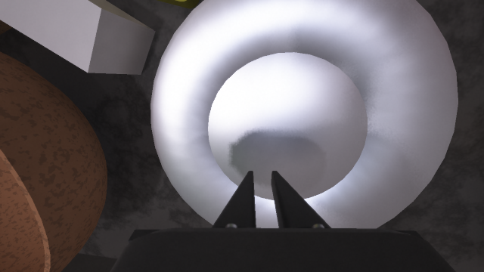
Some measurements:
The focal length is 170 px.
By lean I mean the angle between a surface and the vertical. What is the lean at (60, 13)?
90 degrees.
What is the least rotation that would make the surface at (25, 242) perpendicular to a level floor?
28 degrees.
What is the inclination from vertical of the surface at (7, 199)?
41 degrees.
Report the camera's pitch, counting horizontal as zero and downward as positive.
70 degrees.
